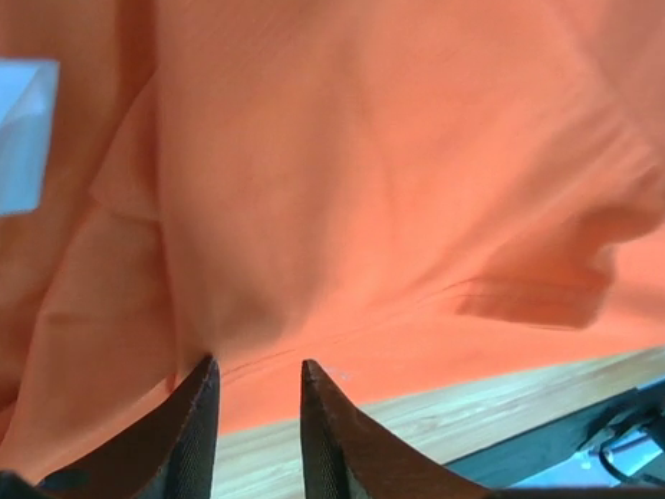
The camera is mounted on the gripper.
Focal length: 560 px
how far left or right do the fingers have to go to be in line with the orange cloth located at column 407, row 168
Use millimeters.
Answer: 35 mm right
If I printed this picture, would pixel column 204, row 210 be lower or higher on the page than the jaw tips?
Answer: higher
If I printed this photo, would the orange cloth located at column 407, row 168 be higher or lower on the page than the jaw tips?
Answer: higher
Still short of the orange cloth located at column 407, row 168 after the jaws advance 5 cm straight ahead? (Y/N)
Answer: N
